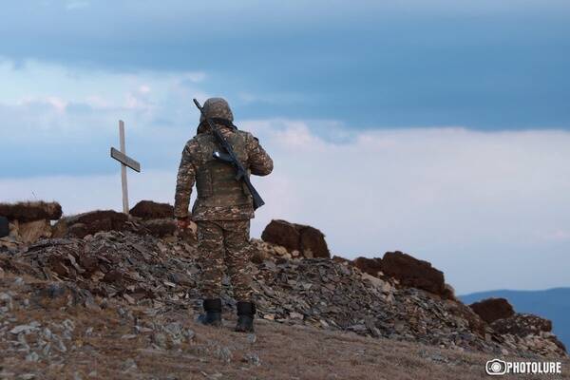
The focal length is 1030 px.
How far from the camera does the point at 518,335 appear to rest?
84.6ft

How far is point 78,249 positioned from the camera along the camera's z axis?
19.8m

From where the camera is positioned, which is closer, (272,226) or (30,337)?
(30,337)

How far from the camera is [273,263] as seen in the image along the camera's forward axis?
23.7 m

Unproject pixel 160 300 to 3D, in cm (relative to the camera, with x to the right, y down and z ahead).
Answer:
(-221, 196, 1833)

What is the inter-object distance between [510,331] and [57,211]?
1161 cm

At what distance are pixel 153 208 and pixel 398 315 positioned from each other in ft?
22.1

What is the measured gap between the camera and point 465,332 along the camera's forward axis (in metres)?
23.4

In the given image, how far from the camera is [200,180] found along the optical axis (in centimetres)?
1419

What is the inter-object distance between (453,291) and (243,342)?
1357cm

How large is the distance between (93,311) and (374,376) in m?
3.56

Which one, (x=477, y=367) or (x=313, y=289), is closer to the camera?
(x=477, y=367)

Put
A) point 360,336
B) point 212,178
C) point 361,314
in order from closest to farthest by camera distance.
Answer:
1. point 212,178
2. point 360,336
3. point 361,314

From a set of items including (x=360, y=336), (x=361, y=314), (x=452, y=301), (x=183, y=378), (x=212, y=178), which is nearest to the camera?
(x=183, y=378)

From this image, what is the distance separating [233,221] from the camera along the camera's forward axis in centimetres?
1408

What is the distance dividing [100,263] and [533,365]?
8.27 metres

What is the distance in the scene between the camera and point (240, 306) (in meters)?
14.4

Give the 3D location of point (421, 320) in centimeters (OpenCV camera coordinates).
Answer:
(302, 290, 2295)

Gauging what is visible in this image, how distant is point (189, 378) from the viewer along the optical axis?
1117 cm

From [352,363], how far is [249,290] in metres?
1.87

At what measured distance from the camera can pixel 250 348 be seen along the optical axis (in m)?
13.3

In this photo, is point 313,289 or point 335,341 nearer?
point 335,341

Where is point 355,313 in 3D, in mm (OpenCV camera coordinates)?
(1470, 2576, 21500)
